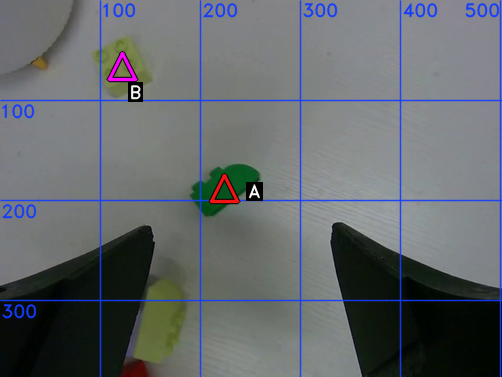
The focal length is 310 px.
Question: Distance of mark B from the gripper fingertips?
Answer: 16.5 cm.

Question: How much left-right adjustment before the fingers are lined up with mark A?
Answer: Left by 1.3 cm.

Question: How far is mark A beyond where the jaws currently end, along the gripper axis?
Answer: 5.6 cm.

